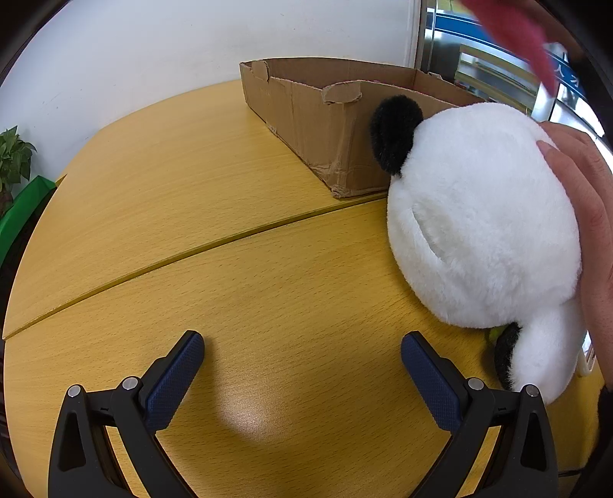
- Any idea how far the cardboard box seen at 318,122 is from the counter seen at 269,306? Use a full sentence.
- The actual distance between the cardboard box seen at 318,122 and the counter seen at 269,306 is close to 13.1 centimeters.
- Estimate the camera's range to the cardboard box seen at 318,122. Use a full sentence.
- The distance from the camera to the cardboard box seen at 318,122 is 14.9 centimeters.
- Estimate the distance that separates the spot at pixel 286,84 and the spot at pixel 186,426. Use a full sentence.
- The estimated distance from the spot at pixel 186,426 to the spot at pixel 286,84 is 25.5 centimeters.
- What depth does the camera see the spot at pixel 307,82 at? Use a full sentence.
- From where the picture was taken, the spot at pixel 307,82 is about 35.0 centimeters away.
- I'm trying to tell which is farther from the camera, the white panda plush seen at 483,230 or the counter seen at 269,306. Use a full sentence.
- Of the white panda plush seen at 483,230 and the counter seen at 269,306, the one with the larger depth is the counter.
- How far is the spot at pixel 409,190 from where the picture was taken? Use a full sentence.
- Judging by eye, the spot at pixel 409,190 is 9.9 centimeters from the camera.
